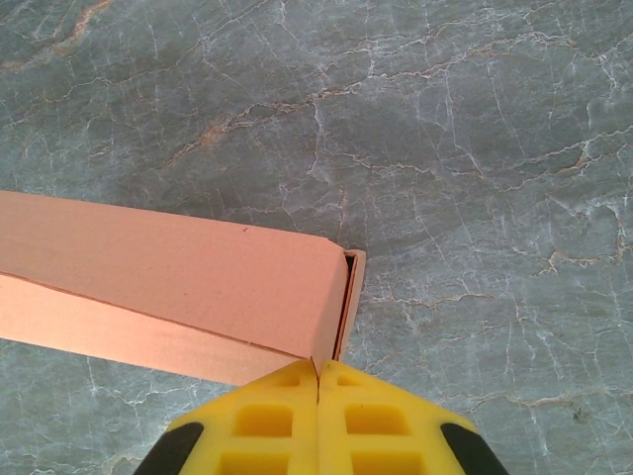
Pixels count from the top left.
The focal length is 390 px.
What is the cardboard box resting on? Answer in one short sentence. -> The cardboard box is resting on a grey, veined, stone-like surface.
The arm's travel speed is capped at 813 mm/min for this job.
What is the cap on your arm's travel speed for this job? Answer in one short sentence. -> My arm's travel speed is capped at 813 mm/min.
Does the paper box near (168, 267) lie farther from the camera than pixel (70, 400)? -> no
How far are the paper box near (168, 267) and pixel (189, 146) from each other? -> around 14.0 centimetres
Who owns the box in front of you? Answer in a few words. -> Can't tell from the photo.
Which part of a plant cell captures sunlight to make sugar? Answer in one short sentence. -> The chloroplast captures sunlight to make sugar.
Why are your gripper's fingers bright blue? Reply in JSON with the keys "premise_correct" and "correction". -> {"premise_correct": false, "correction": "The gripper's fingers are yellow, not blue."}
